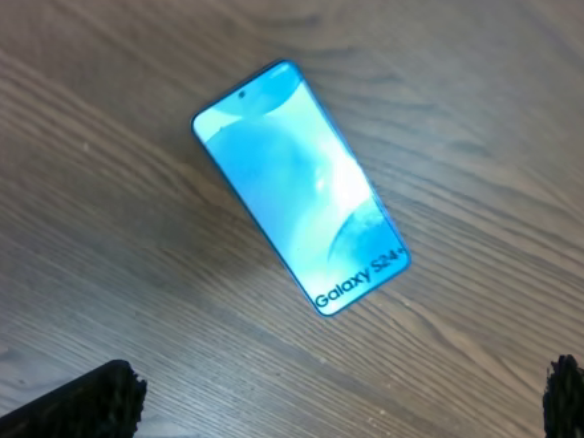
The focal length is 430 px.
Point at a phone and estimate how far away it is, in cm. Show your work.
Pixel: (272, 140)
Opposite edges: (237, 87), (369, 291)
Apparent span = √((369 - 237)² + (291 - 87)²) = 243 px
Physical span ≈ 15.5 cm
Distance = focal length × physical span / apparent span = 430 × 15.5 / 243 = 27.4 cm
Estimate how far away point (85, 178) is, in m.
0.26
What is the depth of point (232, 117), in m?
0.26
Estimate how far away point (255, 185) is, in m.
0.27
